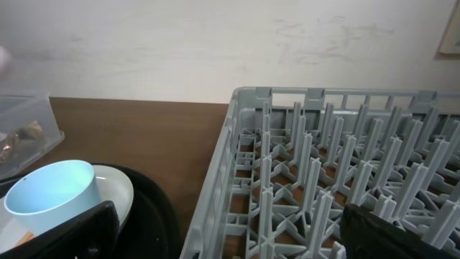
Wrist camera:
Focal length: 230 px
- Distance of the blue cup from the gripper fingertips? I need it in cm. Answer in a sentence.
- Measured at the fingertips, my distance to the blue cup is 26.8 centimeters.
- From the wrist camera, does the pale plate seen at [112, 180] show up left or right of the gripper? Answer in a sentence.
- To reach the pale plate, the hand has to go left.
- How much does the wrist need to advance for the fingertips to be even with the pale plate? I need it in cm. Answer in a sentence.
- The axial distance from the jaws to the pale plate is 22.0 centimeters.
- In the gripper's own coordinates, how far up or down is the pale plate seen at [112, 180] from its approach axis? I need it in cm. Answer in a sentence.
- For the arm to point straight at the pale plate seen at [112, 180], its up/down shift in the gripper's frame is 15.0 centimeters down.
